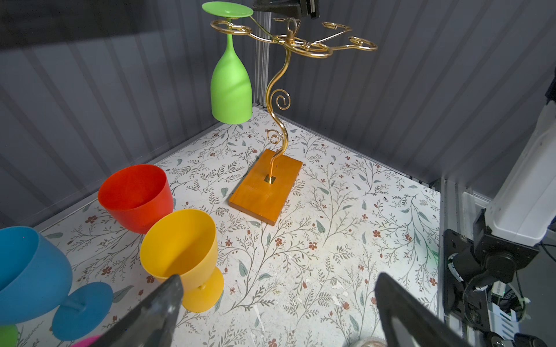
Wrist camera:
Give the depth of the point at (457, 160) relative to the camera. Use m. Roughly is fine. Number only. 0.58
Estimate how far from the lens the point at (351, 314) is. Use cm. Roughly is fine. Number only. 35
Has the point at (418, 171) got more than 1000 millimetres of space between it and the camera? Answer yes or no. No.
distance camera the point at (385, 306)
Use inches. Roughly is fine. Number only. 3
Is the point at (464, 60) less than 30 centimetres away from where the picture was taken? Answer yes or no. No.
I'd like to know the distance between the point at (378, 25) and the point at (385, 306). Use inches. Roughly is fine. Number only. 26
